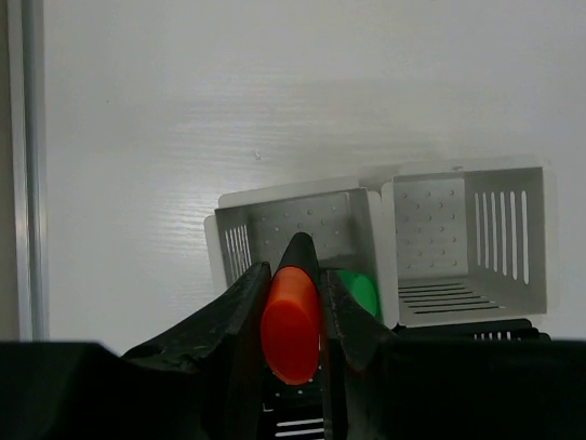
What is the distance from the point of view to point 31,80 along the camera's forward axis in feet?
1.09

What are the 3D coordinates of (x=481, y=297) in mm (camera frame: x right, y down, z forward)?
(113, 47, 248)

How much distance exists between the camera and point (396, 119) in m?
0.31

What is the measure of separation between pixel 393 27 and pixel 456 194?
0.13 m

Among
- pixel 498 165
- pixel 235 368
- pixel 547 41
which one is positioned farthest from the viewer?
pixel 547 41

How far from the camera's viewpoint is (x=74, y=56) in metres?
0.31

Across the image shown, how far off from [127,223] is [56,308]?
0.09 m

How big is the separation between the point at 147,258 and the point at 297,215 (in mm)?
116

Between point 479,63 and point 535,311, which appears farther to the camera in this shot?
point 479,63

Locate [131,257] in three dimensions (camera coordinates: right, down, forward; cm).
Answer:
(-11.9, 2.8, 31.9)

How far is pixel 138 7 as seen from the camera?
311 mm

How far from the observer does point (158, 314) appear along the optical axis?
12.59 inches

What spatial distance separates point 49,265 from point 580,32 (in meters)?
0.43

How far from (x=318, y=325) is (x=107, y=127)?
10.34 inches

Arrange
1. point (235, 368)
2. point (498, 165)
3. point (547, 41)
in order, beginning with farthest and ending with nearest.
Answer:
point (547, 41), point (498, 165), point (235, 368)

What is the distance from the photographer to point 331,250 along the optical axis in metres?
0.31

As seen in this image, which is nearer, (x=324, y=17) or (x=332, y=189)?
(x=332, y=189)

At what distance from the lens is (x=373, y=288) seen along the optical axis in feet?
0.70

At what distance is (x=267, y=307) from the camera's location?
4.60 inches

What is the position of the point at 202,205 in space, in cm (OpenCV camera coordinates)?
(-6.6, -1.0, 31.5)

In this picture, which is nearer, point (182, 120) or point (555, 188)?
point (555, 188)

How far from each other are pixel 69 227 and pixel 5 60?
0.15m

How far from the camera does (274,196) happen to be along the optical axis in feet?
0.68
